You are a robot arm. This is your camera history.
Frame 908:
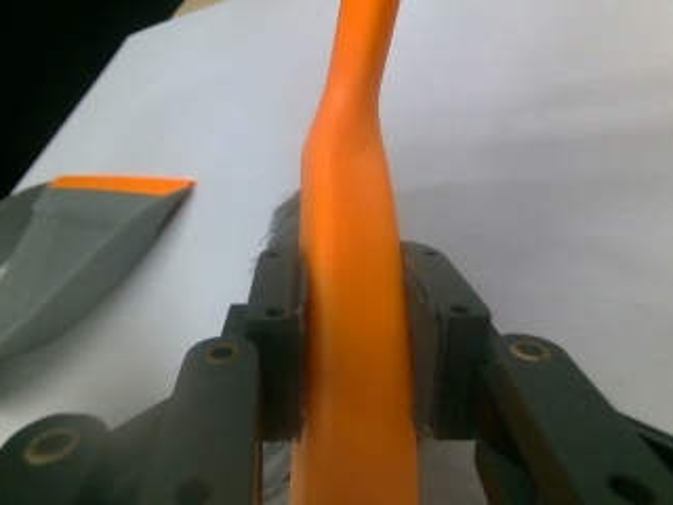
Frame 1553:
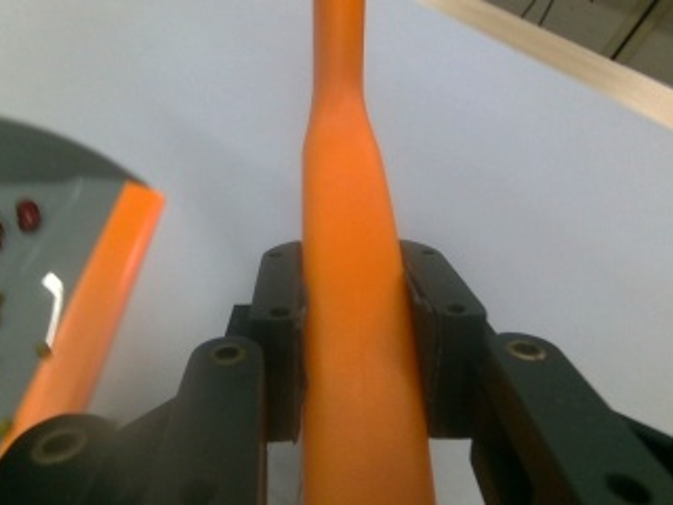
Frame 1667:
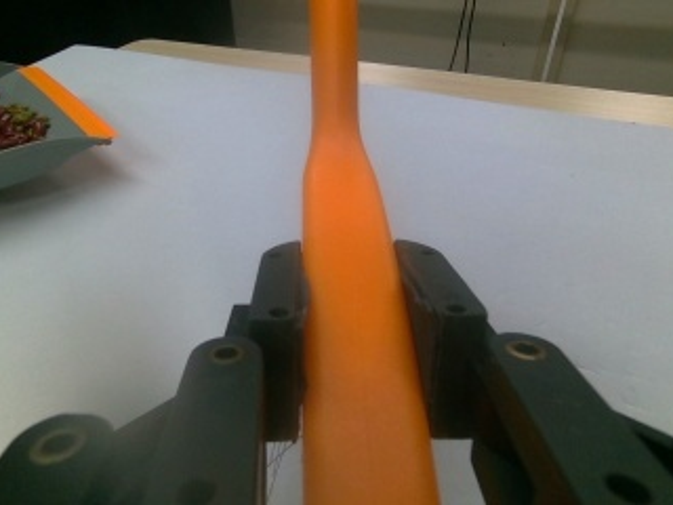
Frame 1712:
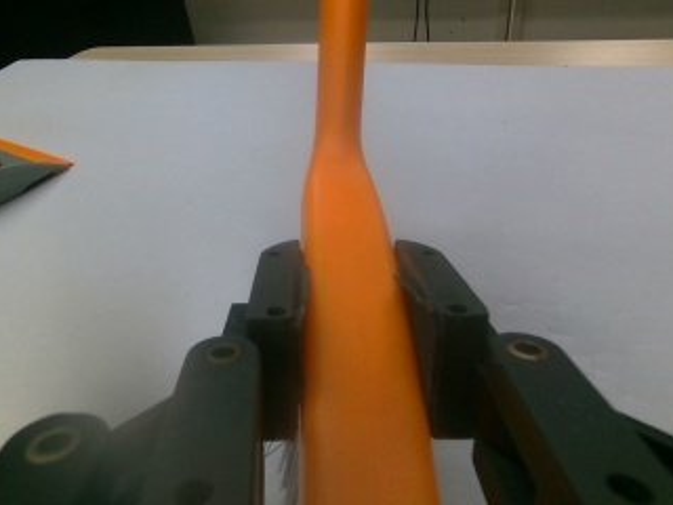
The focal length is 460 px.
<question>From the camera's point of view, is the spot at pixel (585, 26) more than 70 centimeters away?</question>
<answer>yes</answer>
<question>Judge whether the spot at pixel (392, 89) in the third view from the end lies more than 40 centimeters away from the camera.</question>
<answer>no</answer>
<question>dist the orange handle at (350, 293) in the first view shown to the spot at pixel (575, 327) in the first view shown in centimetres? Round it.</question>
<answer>About 7 centimeters.</answer>
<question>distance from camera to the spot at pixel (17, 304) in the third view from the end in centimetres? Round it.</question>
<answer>The depth is 15 centimeters.</answer>
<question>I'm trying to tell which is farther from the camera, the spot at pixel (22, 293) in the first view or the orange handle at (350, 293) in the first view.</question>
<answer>That's the spot at pixel (22, 293) in the first view.</answer>
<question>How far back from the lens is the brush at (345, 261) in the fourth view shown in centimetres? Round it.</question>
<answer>I'd estimate 10 centimeters.</answer>
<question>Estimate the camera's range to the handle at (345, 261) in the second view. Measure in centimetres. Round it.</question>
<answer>9 centimeters.</answer>
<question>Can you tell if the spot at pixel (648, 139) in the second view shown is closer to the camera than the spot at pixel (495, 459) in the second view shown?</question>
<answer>no</answer>
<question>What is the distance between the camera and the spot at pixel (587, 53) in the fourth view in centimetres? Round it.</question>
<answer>It's roughly 37 centimeters from the lens.</answer>
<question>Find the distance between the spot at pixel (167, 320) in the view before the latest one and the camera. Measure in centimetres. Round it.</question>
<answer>Around 21 centimeters.</answer>
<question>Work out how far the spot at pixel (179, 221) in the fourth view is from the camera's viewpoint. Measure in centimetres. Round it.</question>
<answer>I'd estimate 24 centimeters.</answer>
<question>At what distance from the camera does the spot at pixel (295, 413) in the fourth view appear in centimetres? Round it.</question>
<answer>I'd estimate 8 centimeters.</answer>
